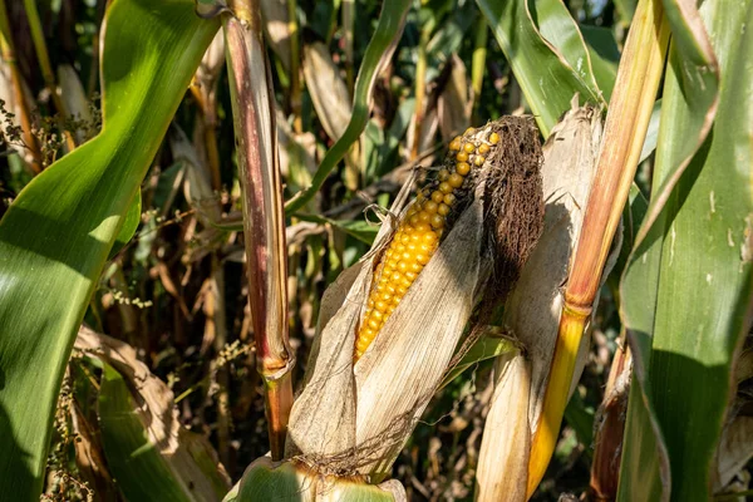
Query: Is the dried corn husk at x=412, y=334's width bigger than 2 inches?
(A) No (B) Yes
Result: (B) Yes
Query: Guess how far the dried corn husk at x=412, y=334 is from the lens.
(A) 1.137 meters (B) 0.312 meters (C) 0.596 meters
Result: (C) 0.596 meters
